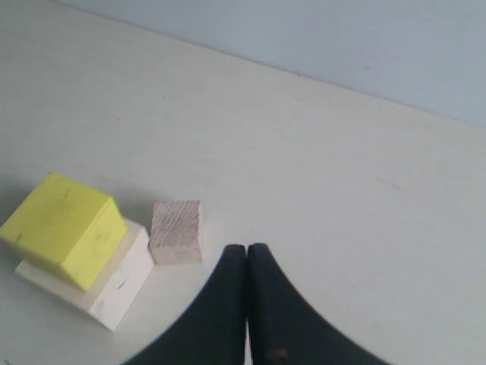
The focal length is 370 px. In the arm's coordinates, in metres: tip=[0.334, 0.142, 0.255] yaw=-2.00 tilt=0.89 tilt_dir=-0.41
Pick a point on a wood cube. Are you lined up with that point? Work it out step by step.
Wood cube: pixel (176, 220)
Going straight down, the gripper lands at: (242, 350)
Error right in the image: about -0.070 m
Error up in the image: about 0.119 m
Image right, in the arm's axes = (cos(yaw), sin(yaw)) = (cos(-2.00), sin(-2.00)) = (-0.416, -0.909)
Image up, in the arm's axes = (-sin(yaw), cos(yaw)) = (0.909, -0.416)
Move = error right * image right + error up * image up = -0.070 * (-0.416, -0.909) + 0.119 * (0.909, -0.416) = (0.137, 0.014) m
Target = tip + move = (0.334, 0.142) + (0.137, 0.014) = (0.471, 0.156) m
Length of the move = sqrt(0.137^2 + 0.014^2) = 0.138 m
Lined up (within 0.02 m)? 0.138 >= 0.02, so no
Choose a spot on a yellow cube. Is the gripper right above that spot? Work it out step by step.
Yellow cube: pixel (68, 227)
Going straight down, the gripper lands at: (242, 350)
Error right in the image: about -0.132 m
Error up in the image: about 0.073 m
Image right, in the arm's axes = (cos(yaw), sin(yaw)) = (cos(-2.00), sin(-2.00)) = (-0.416, -0.909)
Image up, in the arm's axes = (-sin(yaw), cos(yaw)) = (0.909, -0.416)
Move = error right * image right + error up * image up = -0.132 * (-0.416, -0.909) + 0.073 * (0.909, -0.416) = (0.121, 0.090) m
Target = tip + move = (0.334, 0.142) + (0.121, 0.090) = (0.455, 0.232) m
Length of the move = sqrt(0.121^2 + 0.090^2) = 0.151 m
Lined up (within 0.02 m)? 0.151 >= 0.02, so no
